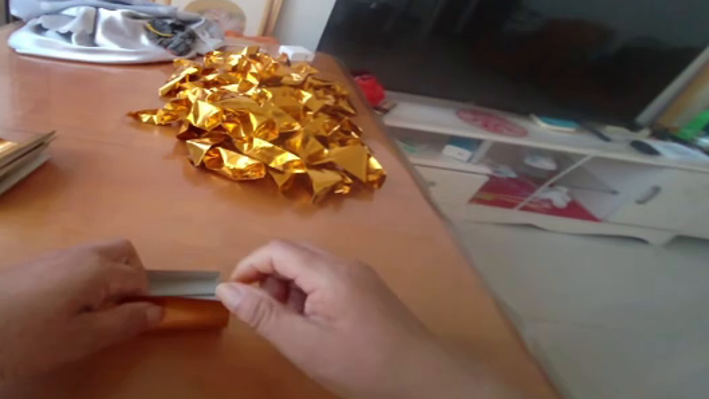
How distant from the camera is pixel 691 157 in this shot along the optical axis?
79.06 inches

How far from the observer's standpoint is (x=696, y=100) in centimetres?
209.2

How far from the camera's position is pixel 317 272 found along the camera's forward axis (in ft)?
0.913

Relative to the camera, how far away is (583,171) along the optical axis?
6.422 ft

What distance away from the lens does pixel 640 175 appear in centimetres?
195.4

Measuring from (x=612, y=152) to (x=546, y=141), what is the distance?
23.0 centimetres

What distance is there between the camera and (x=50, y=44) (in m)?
0.638

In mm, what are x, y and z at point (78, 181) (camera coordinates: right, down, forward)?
(-286, -16, 405)

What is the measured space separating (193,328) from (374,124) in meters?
0.559

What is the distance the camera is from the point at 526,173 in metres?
2.118

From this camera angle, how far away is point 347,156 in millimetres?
549

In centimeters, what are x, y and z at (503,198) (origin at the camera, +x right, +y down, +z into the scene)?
(56.2, -3.8, 202.1)

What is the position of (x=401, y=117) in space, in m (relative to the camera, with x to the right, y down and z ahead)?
(0.158, -0.369, 1.515)

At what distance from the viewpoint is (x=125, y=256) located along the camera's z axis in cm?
30.3
